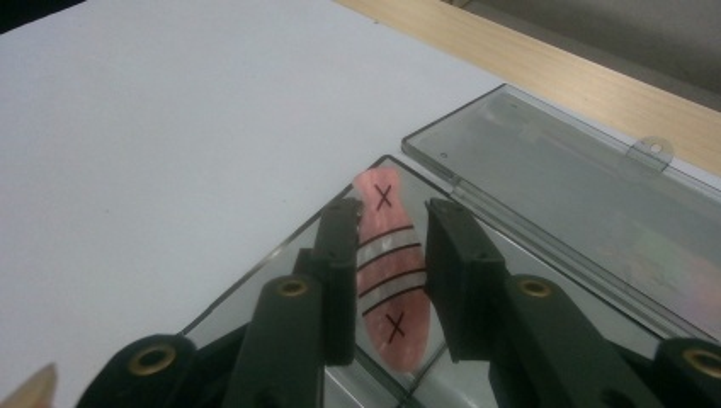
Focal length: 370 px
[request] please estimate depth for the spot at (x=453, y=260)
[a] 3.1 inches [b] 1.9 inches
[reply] a
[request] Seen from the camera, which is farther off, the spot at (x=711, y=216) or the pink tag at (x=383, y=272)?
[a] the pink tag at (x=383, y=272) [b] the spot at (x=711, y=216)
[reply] b
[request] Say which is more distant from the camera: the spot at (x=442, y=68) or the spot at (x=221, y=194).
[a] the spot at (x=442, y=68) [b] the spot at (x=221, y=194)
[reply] a
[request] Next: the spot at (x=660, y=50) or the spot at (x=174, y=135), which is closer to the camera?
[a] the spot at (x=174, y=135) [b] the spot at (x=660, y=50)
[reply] a
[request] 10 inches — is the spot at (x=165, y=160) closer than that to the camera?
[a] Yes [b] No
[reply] a
